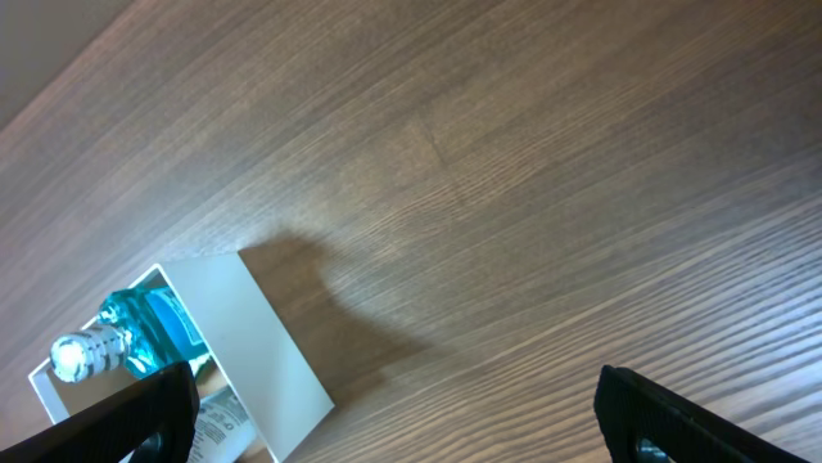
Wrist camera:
The translucent teal bottle seen at (x=144, y=335) lies roughly twenty-nine centimetres from the fingertips.
